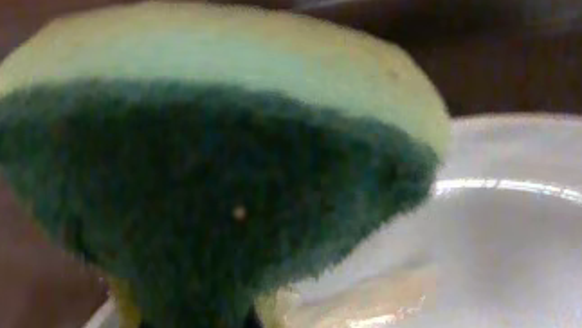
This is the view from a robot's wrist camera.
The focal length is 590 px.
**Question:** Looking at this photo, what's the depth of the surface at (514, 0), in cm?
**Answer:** It's 13.2 cm away.

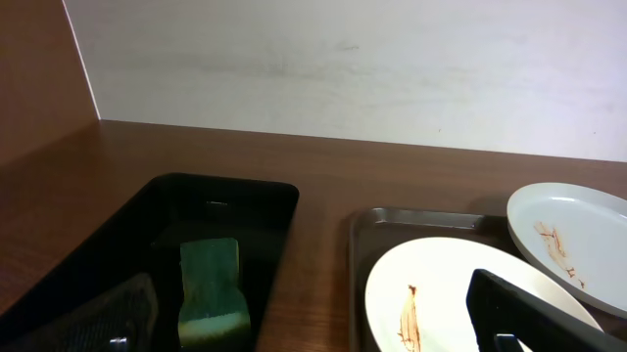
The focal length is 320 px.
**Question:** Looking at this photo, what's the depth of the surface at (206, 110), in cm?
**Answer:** It's 63.3 cm away.

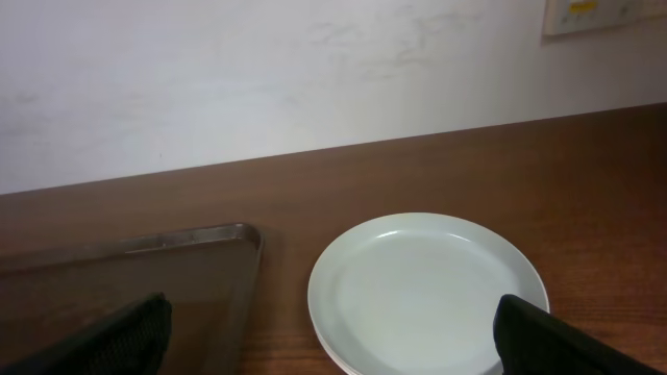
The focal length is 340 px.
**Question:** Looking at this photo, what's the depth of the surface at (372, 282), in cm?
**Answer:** It's 32.2 cm away.

